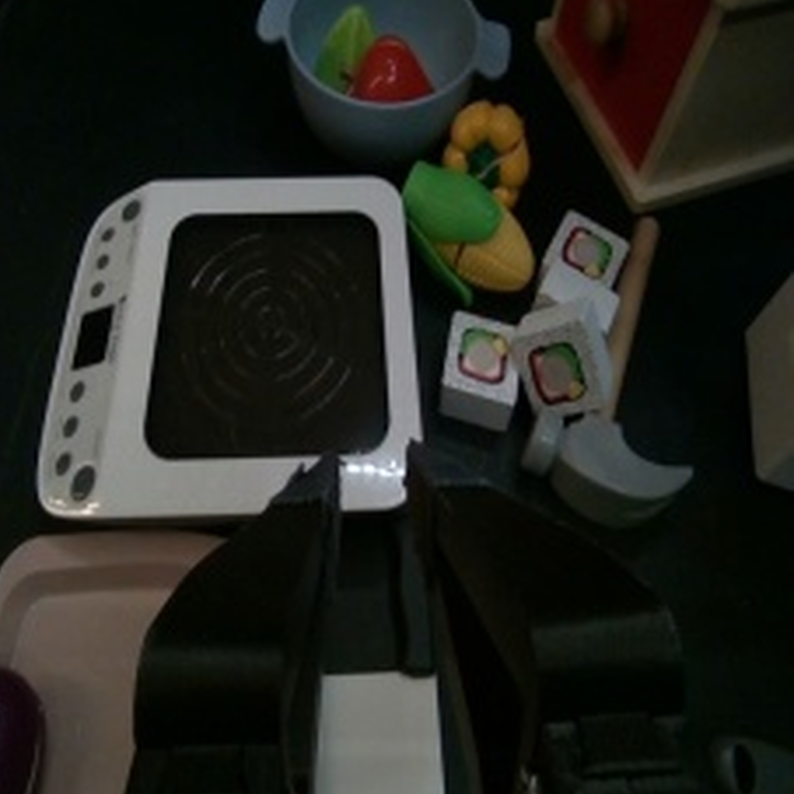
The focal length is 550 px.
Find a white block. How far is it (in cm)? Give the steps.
Location: (477, 386)
Endpoints: (444, 365), (516, 378)
Size in the image = √((516 - 444)² + (378 - 365)²) = 73 px
Real size ≈ 3.5 cm
Depth = focal length · real size / size in the image = 550 · 3.5 / 73 = 26.4 cm
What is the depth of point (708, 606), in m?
0.241
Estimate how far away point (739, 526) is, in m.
0.257
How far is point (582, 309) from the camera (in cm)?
24.7
